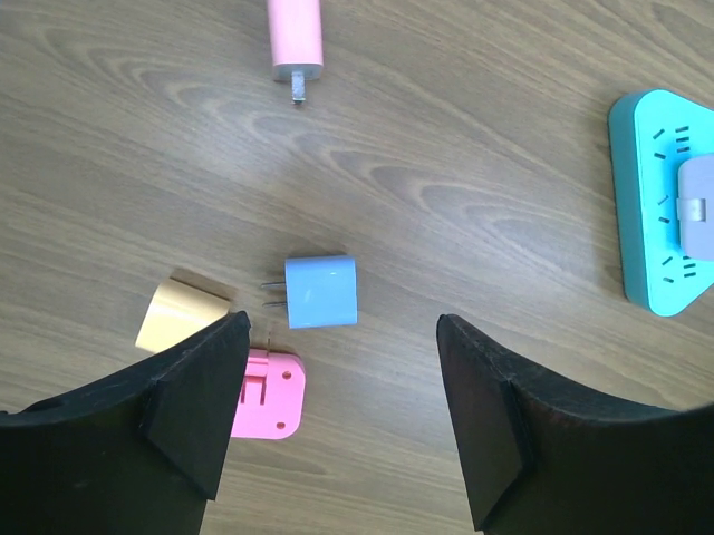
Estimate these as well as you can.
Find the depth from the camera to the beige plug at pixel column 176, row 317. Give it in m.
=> 0.250 meters
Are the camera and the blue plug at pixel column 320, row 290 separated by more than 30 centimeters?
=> no
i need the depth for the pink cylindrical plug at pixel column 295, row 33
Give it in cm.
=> 21.4 centimeters
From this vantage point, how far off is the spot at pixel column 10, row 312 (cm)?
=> 26.2 centimeters
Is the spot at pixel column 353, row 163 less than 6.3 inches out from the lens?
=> no
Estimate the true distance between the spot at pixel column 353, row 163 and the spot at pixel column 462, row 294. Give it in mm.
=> 117 millimeters
